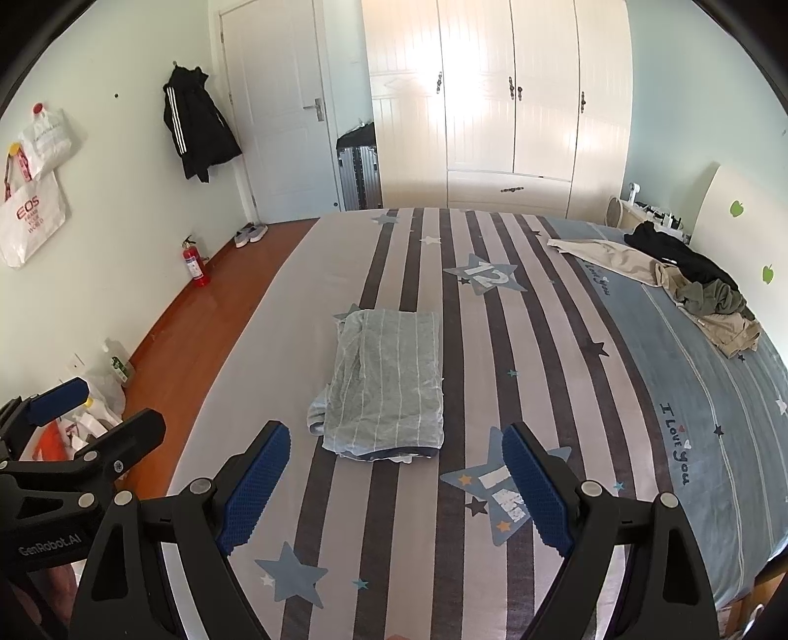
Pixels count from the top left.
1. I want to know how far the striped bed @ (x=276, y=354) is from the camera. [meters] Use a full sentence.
Looking through the camera, the striped bed is about 0.637 m away.
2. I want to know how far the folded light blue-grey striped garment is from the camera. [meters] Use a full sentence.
Looking through the camera, the folded light blue-grey striped garment is about 0.525 m away.
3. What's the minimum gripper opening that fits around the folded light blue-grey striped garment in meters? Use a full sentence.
The folded light blue-grey striped garment is roughly 0.198 m across.
